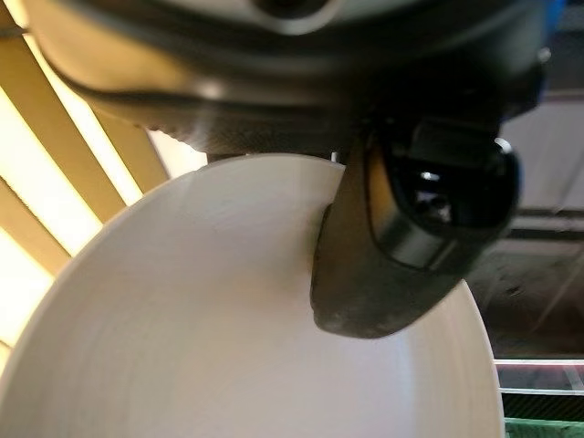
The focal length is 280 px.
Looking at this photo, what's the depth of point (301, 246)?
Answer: 4.1 inches
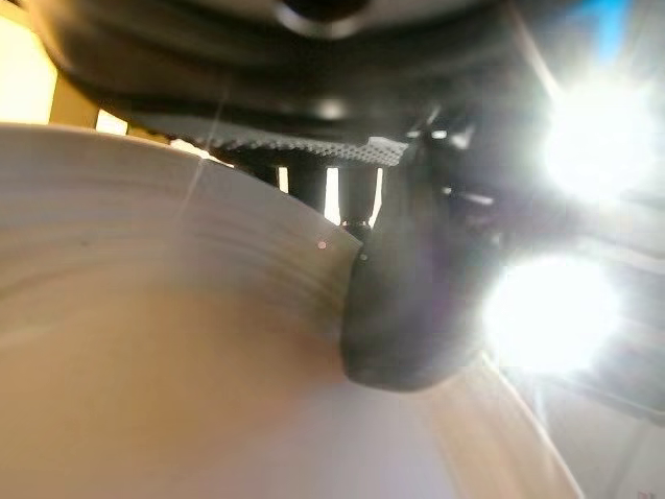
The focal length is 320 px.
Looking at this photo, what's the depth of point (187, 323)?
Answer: 3.0 inches
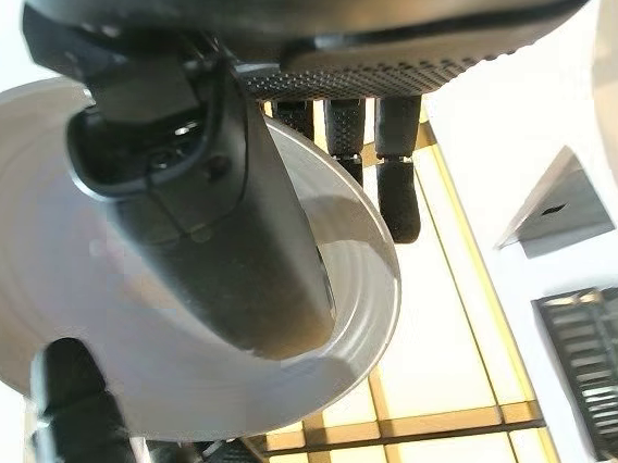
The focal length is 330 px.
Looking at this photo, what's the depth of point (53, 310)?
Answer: 6.2 inches
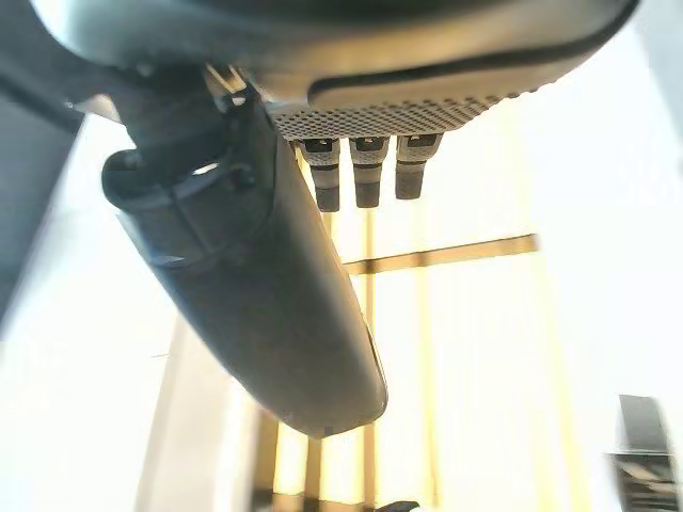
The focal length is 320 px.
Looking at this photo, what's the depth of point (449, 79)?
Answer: 2.0 inches
